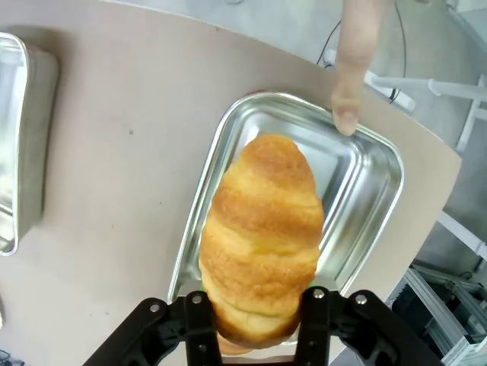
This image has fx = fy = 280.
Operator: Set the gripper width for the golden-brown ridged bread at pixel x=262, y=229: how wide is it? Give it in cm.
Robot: 4.8
